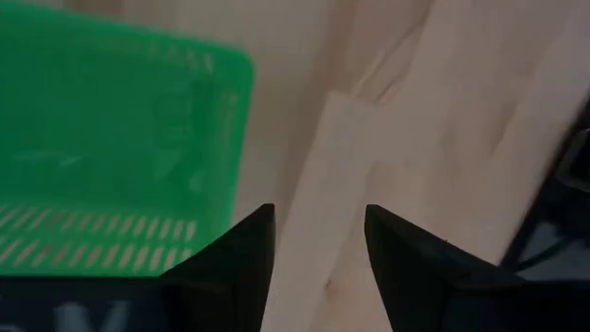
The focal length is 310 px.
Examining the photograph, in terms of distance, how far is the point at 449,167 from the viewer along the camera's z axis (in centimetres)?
22.3

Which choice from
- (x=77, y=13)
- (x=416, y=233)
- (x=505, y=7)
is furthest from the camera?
(x=505, y=7)

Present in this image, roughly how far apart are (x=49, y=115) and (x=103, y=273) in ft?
0.327

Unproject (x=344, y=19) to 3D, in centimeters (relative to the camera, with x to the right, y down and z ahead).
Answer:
(2.9, -8.4, 17.7)

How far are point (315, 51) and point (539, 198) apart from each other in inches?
8.70

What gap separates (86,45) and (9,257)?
0.435 feet

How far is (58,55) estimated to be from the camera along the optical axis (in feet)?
0.508

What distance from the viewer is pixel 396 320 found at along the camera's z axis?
8.3 centimetres

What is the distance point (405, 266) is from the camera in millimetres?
77

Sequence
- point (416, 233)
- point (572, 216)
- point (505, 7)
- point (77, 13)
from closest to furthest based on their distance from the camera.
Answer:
point (416, 233), point (77, 13), point (505, 7), point (572, 216)

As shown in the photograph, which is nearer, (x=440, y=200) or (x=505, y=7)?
(x=505, y=7)

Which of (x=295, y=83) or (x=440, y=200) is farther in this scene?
(x=440, y=200)

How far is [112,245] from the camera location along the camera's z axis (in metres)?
0.190

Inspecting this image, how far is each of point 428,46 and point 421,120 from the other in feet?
0.154

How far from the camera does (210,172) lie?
0.189 m

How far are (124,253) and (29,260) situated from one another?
5.2 cm

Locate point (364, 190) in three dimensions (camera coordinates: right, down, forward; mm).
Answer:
(49, 17, 215)

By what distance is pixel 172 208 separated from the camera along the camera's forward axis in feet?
0.626

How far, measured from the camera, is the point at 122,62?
16.1 centimetres

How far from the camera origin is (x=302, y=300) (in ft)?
0.771

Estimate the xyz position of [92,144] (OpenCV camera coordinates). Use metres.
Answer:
(-0.112, -0.012, 0.171)

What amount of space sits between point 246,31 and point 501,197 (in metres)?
0.227
